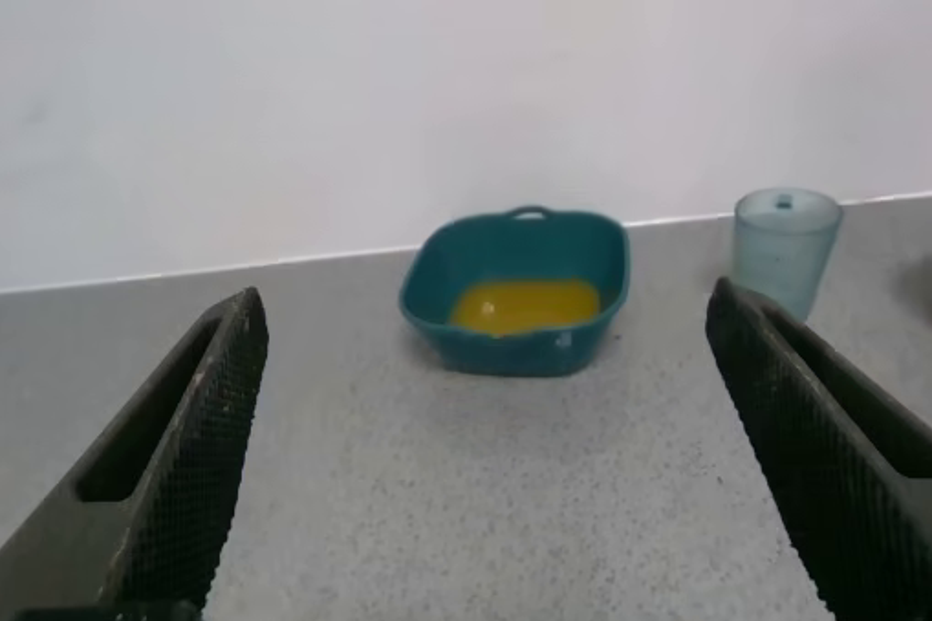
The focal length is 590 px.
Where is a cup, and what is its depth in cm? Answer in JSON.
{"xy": [786, 248], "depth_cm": 49.9}
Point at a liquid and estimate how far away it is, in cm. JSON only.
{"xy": [522, 303], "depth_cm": 65.4}
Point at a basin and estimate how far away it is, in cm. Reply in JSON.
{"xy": [427, 303], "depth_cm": 61.0}
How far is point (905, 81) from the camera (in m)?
0.62
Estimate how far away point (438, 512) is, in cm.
46.0
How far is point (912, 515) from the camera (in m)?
0.07
